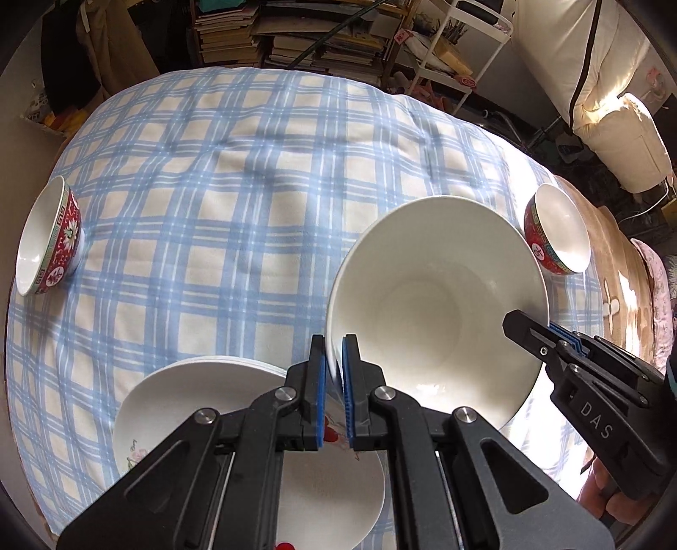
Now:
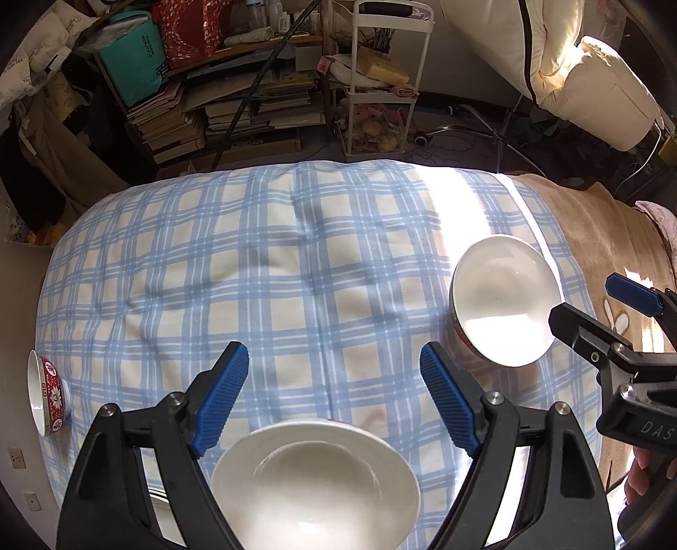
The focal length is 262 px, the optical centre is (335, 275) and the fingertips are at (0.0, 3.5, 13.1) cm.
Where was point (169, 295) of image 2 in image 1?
[292, 139]
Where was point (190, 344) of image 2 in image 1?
[319, 181]
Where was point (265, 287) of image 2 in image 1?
[397, 160]
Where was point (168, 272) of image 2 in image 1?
[291, 123]
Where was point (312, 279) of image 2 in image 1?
[431, 170]
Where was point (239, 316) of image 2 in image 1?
[376, 172]
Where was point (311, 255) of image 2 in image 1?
[429, 154]
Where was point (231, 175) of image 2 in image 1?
[348, 80]
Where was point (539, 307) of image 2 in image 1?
[574, 249]
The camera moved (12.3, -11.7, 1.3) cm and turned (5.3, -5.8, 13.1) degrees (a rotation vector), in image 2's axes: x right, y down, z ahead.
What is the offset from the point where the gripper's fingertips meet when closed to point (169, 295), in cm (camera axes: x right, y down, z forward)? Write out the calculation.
In image 1: (292, 139)
Lens distortion: too large to triangulate
Depth ~ 22.3 cm
Right of the camera ~ -16.5 cm
Down from the camera ~ 2.0 cm
Offset = (right, down, depth) - fingertips = (-16.5, 2.0, 22.3) - (0.0, 3.5, 13.1) = (-16.5, -1.5, 9.2) cm
Is that point where the fingertips would close? no
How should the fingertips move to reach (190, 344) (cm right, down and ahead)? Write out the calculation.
In image 1: (319, 181)
Lens distortion: too large to triangulate
Depth ~ 20.2 cm
Right of the camera ~ -12.9 cm
Down from the camera ~ 6.1 cm
Offset = (right, down, depth) - fingertips = (-12.9, 6.1, 20.2) - (0.0, 3.5, 13.1) = (-12.9, 2.6, 7.1) cm
Is that point where the fingertips would close? no
